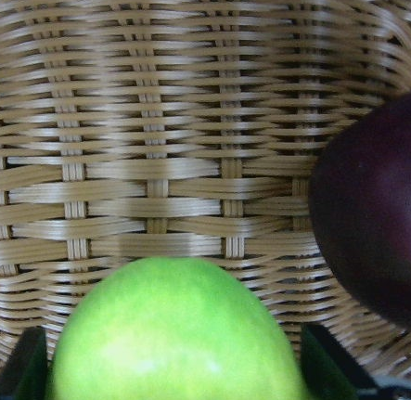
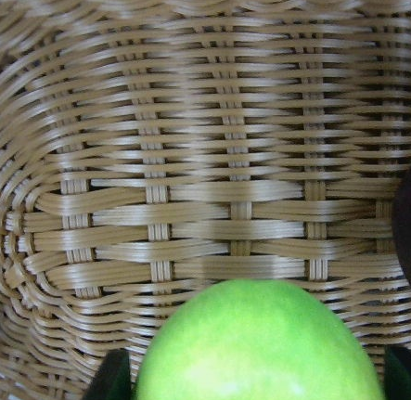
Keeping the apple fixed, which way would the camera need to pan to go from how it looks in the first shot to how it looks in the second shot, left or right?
left
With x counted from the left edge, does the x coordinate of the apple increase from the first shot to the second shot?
yes
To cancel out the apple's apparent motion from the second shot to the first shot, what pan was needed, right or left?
left
